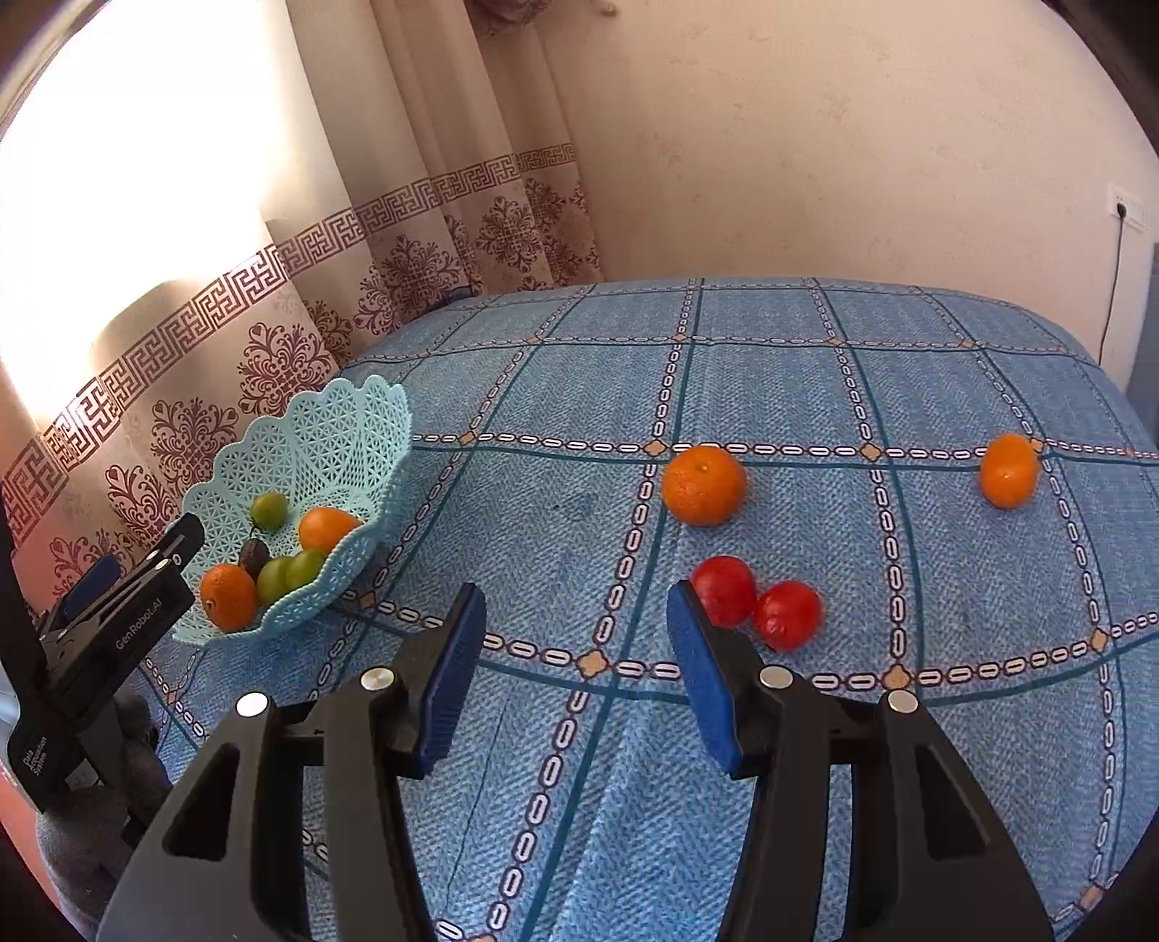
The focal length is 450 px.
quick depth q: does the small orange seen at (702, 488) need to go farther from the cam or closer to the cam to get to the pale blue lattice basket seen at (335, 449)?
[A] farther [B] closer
[A] farther
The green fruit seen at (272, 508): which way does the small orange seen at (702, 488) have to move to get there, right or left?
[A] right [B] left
[B] left
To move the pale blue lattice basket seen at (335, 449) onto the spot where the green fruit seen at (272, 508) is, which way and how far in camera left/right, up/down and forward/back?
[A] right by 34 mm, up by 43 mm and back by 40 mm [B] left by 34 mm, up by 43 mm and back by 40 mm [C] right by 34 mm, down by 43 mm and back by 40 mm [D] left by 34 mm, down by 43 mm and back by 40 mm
[D] left by 34 mm, down by 43 mm and back by 40 mm
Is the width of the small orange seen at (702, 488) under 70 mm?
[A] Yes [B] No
[A] Yes
